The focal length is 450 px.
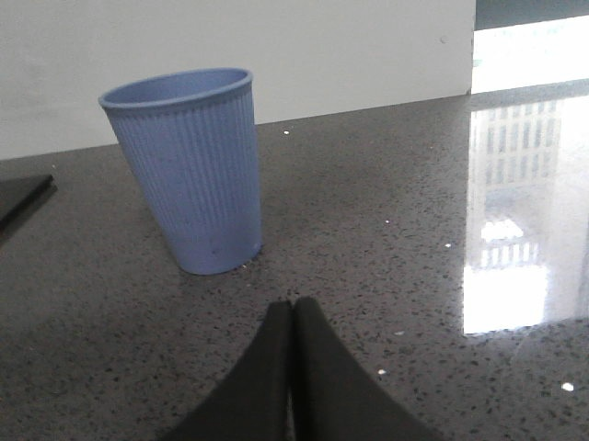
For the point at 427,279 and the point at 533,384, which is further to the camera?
the point at 427,279

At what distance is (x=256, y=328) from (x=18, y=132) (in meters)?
0.470

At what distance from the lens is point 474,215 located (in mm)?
294

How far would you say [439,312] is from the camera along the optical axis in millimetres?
217

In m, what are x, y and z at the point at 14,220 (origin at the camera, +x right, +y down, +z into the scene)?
(-0.244, 0.009, 0.392)

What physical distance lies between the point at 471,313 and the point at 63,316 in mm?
219

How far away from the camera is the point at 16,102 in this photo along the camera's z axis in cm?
52.4

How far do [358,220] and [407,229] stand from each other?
3.4cm

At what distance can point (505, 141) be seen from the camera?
0.401 m

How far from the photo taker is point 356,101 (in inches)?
21.26

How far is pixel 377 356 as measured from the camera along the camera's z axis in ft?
0.649

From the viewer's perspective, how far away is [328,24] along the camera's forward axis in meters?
0.498

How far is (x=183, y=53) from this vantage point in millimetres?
512

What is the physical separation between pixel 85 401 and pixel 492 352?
6.96 inches

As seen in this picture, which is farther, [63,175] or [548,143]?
[63,175]

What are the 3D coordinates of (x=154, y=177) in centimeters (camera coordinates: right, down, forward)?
(-7.5, -1.7, 23.6)

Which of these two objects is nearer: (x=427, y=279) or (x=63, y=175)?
(x=427, y=279)

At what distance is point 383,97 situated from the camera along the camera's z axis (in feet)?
1.764

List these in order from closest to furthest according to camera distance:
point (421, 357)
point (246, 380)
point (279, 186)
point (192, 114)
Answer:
point (246, 380) < point (421, 357) < point (192, 114) < point (279, 186)

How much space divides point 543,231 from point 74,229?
33.4 cm

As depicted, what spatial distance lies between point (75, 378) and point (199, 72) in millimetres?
183

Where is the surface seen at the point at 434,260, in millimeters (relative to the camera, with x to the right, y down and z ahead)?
(78, 28, 256)

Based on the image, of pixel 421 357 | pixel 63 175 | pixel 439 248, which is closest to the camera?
pixel 421 357
